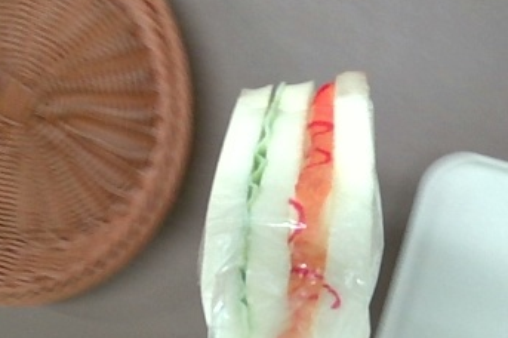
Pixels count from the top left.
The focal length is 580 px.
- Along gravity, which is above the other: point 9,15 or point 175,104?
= point 175,104
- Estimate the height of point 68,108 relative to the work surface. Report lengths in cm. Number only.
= 1.6
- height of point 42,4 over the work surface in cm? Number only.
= 1.7
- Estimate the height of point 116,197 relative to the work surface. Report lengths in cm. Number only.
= 1.9
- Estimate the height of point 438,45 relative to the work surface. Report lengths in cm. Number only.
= 0.0
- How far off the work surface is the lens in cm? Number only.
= 43.4
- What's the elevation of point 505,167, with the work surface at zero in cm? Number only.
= 0.0
